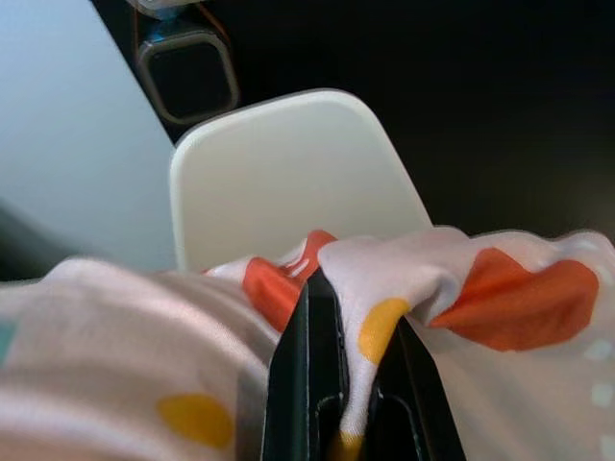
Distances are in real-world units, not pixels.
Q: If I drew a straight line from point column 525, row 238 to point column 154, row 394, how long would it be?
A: 4 in
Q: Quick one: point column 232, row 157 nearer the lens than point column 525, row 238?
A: no
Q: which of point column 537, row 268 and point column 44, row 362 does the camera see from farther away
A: point column 537, row 268
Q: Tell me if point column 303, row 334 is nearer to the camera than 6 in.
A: yes
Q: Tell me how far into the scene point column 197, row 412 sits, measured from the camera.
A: 3 in
